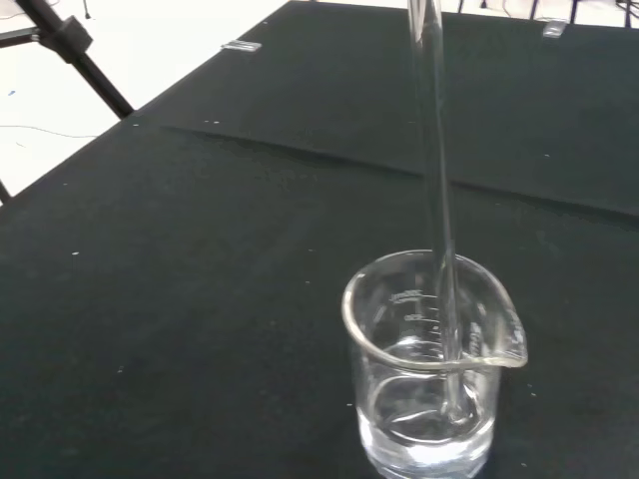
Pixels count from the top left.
The 3D distance between the spot at pixel (31, 66) and the spot at pixel (158, 354) comes to 2.52 m.
Out of the spot at pixel (158, 354) and the spot at pixel (31, 66), closest to the camera is the spot at pixel (158, 354).
Seen from the camera, of the spot at pixel (322, 34) and the spot at pixel (466, 417) the further one is the spot at pixel (322, 34).
The image puts the spot at pixel (576, 211) at a depth of 0.43 m.
The depth of the spot at pixel (199, 104) is 0.61 m.
The camera is separated from the spot at pixel (319, 52) by 0.68 m.
The actual distance between the spot at pixel (322, 34) and the spot at pixel (319, 52) is close to 0.05 m.
Straight-line distance, the spot at pixel (199, 104) to the spot at pixel (576, 211): 0.37 m.
